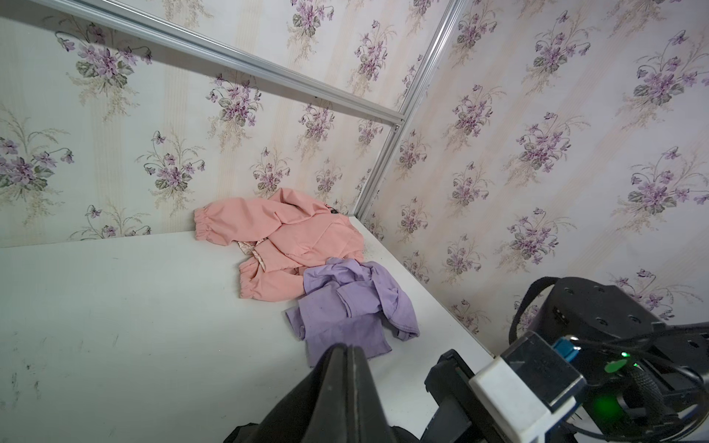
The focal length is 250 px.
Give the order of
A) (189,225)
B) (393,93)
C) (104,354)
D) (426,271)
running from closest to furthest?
(104,354), (189,225), (393,93), (426,271)

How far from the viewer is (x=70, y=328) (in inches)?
14.35

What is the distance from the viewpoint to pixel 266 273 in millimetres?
556

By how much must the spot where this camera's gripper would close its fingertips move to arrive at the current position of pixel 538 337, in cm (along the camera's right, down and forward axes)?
(10.8, 1.3, 4.7)

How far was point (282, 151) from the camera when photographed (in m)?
0.71

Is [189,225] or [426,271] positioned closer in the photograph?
[189,225]

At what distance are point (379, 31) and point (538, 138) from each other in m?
0.51

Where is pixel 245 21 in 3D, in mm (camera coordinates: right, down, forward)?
(-210, -370, 500)

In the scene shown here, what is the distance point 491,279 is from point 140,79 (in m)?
0.96

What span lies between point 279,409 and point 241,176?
667 mm

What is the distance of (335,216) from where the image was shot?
0.74 m

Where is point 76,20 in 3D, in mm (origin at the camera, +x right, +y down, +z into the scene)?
(-413, -280, 375)

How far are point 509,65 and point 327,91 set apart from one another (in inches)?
20.37

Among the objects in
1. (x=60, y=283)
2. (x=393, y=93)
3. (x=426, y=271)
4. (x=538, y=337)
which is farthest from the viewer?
(x=426, y=271)

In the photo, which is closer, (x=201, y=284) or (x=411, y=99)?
(x=201, y=284)

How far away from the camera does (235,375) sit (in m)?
0.40

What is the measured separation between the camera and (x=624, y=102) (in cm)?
55.8

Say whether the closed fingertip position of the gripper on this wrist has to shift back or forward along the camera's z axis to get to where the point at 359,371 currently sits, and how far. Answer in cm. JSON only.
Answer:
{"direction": "back", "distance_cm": 1.7}

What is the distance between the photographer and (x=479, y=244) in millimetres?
780

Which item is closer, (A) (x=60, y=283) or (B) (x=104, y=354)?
(B) (x=104, y=354)

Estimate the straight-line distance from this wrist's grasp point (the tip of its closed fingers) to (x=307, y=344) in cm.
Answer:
44.7

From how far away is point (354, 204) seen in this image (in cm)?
104.8

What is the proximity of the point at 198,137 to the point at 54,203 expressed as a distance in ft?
0.87

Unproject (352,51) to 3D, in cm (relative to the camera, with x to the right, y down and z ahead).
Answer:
(0.8, -42.2, 67.1)

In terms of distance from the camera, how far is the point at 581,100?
605 mm

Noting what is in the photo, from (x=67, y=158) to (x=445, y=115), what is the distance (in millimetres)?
927

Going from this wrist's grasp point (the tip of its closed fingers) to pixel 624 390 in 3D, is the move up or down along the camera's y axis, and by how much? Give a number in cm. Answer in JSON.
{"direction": "down", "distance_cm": 7.9}
